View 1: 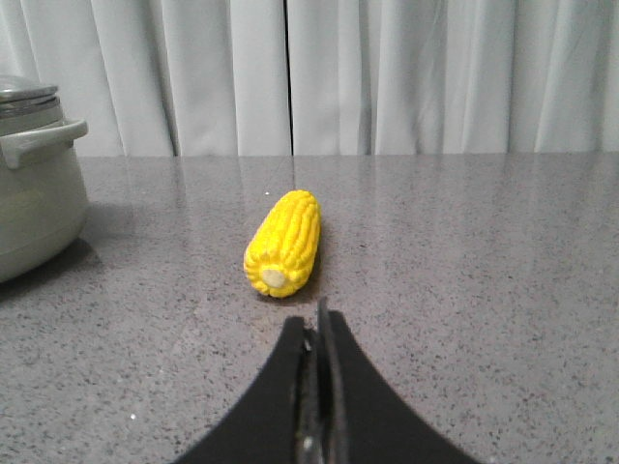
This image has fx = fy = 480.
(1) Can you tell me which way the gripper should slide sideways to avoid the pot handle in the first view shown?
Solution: right
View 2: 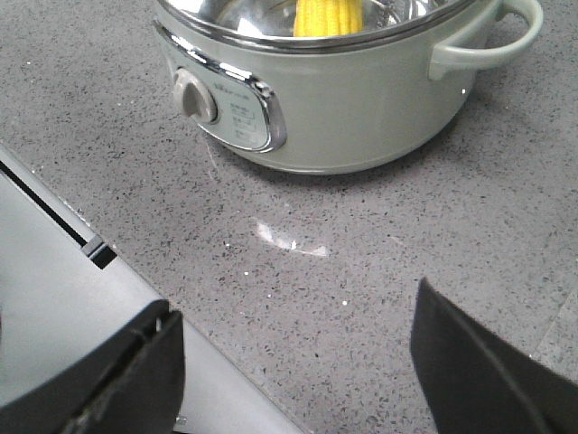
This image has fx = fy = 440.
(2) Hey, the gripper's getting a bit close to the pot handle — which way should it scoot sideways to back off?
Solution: left
